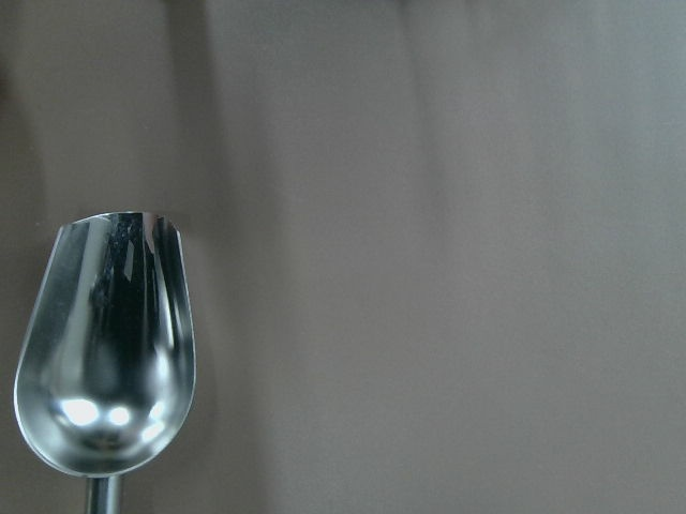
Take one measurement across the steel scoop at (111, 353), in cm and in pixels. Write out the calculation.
True size ≈ 14.5 cm
Edges: (81, 476), (147, 214)
Apparent size = √((147 − 81)² + (476 − 214)²) = 270 px
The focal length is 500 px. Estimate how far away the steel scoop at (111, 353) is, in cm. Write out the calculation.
Depth = focal length × true size ÷ apparent size = 500 × 14.5 ÷ 270 = 26.9 cm
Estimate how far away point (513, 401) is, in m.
0.314
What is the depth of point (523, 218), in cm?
31.4
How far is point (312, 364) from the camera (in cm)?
31.1
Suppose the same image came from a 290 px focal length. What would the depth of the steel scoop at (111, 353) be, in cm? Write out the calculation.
Depth = focal length × true size ÷ apparent size = 290 × 14.5 ÷ 270 = 15.6 cm
